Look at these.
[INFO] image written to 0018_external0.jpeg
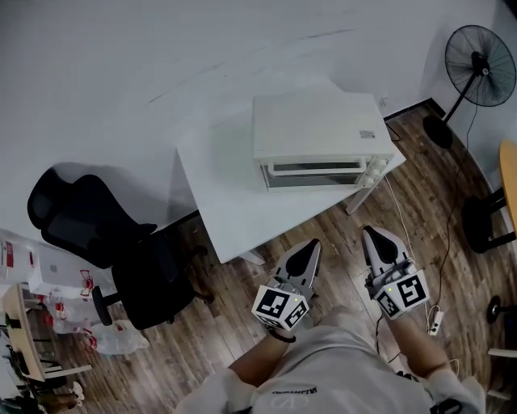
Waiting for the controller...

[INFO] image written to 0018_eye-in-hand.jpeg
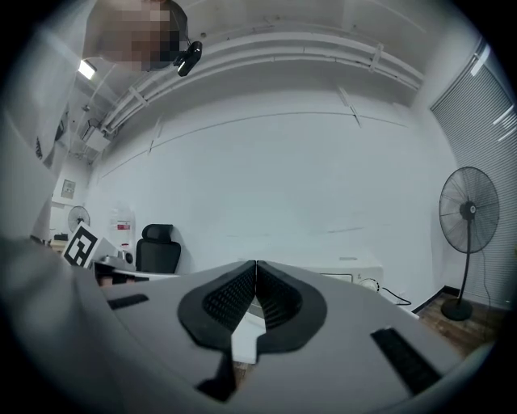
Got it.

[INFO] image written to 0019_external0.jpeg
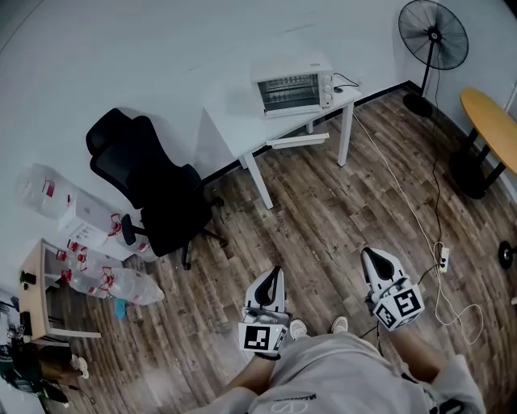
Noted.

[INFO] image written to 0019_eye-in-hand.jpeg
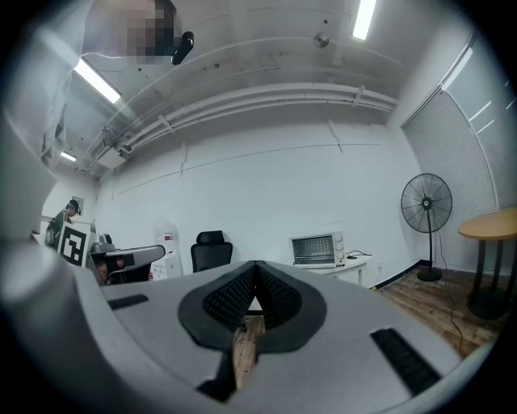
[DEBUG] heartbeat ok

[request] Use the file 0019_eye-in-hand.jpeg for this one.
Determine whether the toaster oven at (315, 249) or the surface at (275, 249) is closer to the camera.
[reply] the toaster oven at (315, 249)
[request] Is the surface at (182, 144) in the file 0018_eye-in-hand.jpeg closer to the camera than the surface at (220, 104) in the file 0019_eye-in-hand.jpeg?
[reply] yep
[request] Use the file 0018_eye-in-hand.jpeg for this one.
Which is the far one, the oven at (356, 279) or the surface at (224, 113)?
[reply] the surface at (224, 113)
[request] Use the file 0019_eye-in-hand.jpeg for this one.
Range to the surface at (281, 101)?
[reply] 1396 mm
